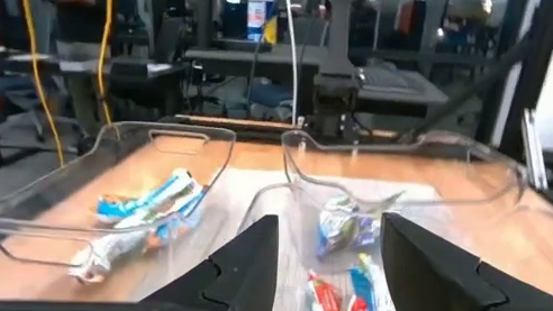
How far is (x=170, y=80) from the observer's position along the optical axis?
2086 millimetres

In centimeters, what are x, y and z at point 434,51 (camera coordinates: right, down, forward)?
(140.2, -92.6, 320.4)

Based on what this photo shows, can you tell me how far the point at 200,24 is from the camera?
3.667 feet

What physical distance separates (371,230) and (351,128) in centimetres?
42.9

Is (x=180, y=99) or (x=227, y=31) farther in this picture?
(x=180, y=99)

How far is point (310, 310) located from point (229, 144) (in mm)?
498

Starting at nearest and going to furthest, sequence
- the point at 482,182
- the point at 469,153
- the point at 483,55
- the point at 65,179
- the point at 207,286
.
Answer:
the point at 207,286
the point at 65,179
the point at 482,182
the point at 469,153
the point at 483,55

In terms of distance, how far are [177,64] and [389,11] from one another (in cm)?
197.4

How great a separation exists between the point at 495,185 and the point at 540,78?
0.778ft

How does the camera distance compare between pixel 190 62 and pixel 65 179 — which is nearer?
pixel 65 179

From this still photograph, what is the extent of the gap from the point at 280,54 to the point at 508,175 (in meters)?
0.707

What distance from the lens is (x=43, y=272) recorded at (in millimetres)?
346

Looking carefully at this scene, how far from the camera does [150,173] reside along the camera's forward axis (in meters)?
0.600

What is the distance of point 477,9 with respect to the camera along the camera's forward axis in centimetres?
305.5

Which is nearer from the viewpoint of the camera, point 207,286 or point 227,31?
point 207,286

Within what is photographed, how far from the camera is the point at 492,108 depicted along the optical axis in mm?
763

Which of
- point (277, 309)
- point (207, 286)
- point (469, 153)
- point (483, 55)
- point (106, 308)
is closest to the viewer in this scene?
point (106, 308)

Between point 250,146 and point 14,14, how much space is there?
13.074 feet

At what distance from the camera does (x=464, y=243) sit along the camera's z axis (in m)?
0.435

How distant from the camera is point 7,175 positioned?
8.519 ft

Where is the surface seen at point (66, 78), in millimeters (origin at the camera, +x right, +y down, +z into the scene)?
(-1129, -417, 1991)

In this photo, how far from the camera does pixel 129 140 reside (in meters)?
0.672

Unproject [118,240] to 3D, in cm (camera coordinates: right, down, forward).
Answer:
(-15.6, 8.5, 36.0)
